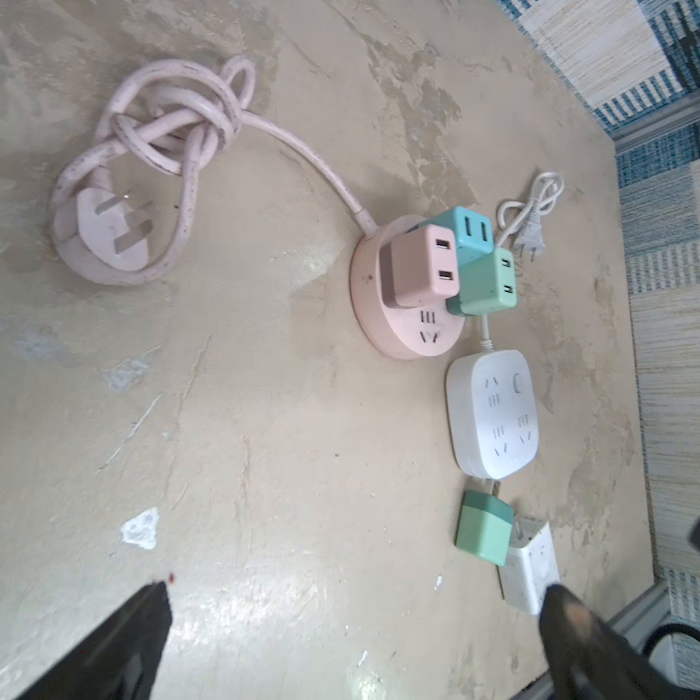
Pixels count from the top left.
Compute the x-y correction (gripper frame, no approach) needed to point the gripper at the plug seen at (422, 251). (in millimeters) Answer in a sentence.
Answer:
Jog 43 mm right and 26 mm up.
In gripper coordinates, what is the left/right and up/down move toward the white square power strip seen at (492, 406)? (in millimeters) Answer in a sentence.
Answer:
The sideways and vertical offset from the gripper's axis to the white square power strip seen at (492, 406) is 118 mm right and 108 mm down.
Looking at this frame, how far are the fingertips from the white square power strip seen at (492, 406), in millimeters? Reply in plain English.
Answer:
About 262 mm from the white square power strip seen at (492, 406).
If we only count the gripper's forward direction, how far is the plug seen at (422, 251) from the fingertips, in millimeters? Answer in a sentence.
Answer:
I'd say 169 mm.
